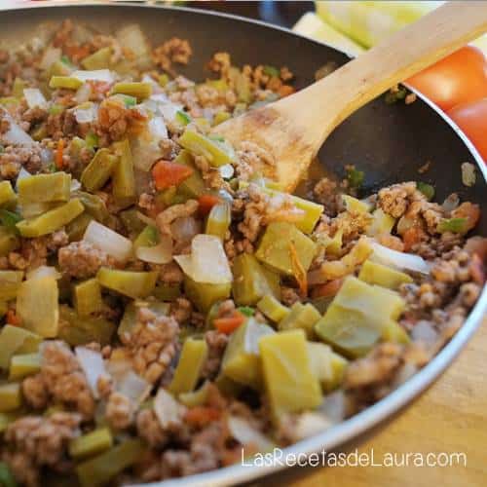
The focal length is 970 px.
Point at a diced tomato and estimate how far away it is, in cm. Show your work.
Pixel: (169, 173)
Endpoints: (153, 175), (192, 170)
Apparent size = √((192 − 153)² + (175 − 170)²) = 39 px
True size ≈ 1.3 cm
Depth = focal length × true size / apparent size = 970 × 1.3 / 39 = 32.3 cm
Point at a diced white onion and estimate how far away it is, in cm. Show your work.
Pixel: (398, 259)
Endpoints: (372, 251), (430, 268)
Apparent size = √((430 − 372)² + (268 − 251)²) = 60 px
True size ≈ 2.0 cm
Depth = focal length × true size / apparent size = 970 × 2.0 / 60 = 32.3 cm
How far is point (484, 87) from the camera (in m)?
0.43
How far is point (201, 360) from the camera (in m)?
0.28
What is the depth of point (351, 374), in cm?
26.5
